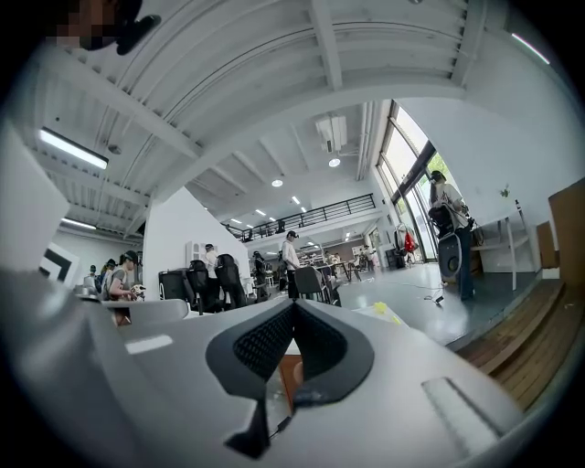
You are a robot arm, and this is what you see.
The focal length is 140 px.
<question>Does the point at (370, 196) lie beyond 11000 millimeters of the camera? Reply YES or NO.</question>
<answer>NO</answer>
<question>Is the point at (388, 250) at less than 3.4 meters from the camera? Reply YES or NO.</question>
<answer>NO</answer>
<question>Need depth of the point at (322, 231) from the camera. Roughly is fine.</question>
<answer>That's 658 centimeters.</answer>
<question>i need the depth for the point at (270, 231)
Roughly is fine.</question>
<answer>About 788 centimeters.</answer>
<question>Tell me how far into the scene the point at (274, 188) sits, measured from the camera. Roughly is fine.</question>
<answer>I'd estimate 782 centimeters.</answer>
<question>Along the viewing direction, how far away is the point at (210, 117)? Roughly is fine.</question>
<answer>118 centimeters.</answer>
